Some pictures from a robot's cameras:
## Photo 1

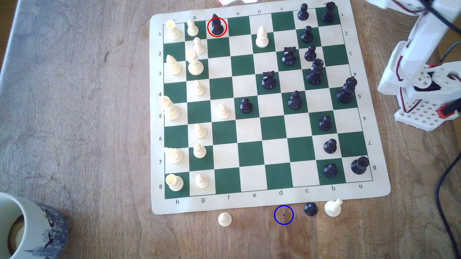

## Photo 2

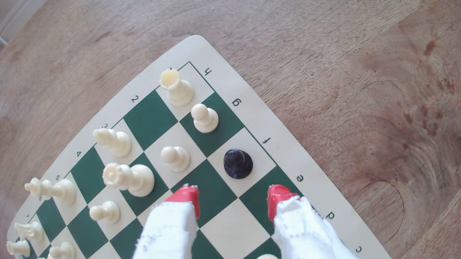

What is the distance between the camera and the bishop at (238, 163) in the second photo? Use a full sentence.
The photo places the bishop at (238, 163) in the second photo at a depth of 0.206 m.
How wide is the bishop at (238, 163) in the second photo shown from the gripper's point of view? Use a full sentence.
From the image, the width of the bishop at (238, 163) in the second photo shown is estimated at 0.022 m.
